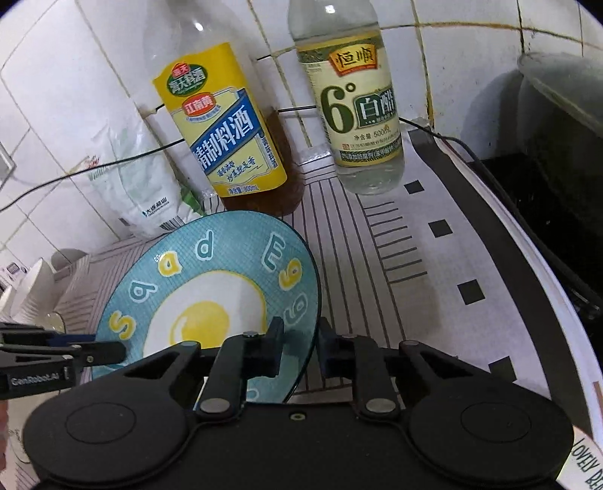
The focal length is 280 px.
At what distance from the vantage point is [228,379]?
68mm

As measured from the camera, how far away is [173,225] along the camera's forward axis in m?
0.28

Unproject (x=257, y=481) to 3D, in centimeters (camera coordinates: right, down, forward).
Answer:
(-0.7, 3.7, 3.7)

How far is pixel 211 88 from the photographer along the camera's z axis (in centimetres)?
16.4

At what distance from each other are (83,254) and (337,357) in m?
0.47

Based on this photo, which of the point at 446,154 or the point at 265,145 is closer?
the point at 265,145

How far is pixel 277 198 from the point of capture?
0.24m

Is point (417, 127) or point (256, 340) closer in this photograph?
point (256, 340)

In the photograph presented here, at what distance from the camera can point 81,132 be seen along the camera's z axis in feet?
0.76

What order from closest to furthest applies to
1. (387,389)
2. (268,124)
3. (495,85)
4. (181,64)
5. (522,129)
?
(387,389) < (181,64) < (268,124) < (495,85) < (522,129)

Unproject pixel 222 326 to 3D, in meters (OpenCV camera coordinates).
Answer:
(-0.053, 0.046, 0.193)

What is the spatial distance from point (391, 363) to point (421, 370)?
17 millimetres

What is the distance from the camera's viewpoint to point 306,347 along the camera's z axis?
0.436ft

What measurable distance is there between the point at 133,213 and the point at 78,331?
0.16 meters

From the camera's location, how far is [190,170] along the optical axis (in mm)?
287

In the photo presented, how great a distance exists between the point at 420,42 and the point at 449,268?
22.7 cm

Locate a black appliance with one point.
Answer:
[557, 158]

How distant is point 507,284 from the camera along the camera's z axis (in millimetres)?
146
